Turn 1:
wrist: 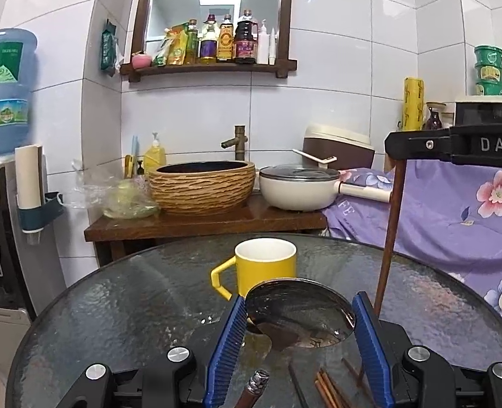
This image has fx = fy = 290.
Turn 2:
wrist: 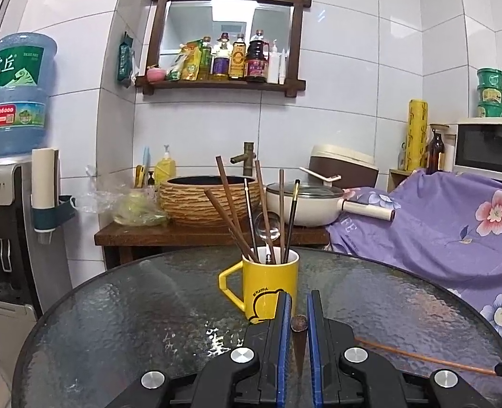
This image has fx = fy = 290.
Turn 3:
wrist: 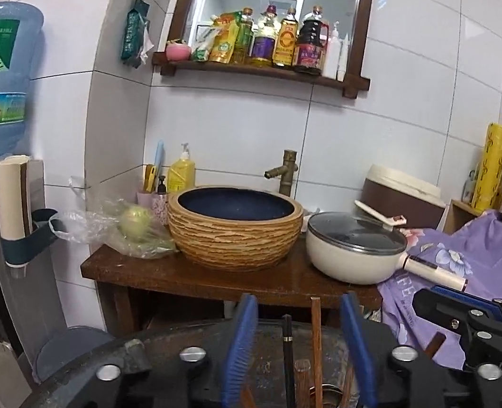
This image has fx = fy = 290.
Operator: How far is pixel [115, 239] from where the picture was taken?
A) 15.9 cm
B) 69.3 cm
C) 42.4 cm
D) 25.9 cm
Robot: B
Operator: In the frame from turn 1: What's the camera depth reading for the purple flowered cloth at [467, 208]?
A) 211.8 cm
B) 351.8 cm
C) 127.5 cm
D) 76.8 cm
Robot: D
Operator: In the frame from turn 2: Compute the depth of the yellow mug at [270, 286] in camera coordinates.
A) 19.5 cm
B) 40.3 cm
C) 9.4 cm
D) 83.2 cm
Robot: B
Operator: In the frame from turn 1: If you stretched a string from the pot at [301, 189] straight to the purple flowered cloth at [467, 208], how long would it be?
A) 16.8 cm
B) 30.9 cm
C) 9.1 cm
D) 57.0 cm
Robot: D
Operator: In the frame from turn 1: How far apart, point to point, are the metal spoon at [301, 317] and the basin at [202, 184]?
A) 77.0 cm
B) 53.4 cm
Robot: A
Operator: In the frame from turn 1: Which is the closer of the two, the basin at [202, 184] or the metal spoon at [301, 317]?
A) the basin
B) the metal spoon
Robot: B
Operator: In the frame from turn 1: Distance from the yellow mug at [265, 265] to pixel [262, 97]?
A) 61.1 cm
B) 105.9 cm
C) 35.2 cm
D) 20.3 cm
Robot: B
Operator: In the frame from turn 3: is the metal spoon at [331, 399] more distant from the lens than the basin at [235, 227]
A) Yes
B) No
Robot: B
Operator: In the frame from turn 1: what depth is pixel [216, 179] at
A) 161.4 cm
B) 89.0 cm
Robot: B
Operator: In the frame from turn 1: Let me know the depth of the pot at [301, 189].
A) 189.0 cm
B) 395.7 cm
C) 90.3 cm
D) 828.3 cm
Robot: C
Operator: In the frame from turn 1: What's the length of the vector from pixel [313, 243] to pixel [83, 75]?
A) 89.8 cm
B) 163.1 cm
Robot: A
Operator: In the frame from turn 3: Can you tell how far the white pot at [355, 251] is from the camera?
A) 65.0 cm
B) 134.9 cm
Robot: A
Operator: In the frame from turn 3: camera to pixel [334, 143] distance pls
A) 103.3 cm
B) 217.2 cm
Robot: A
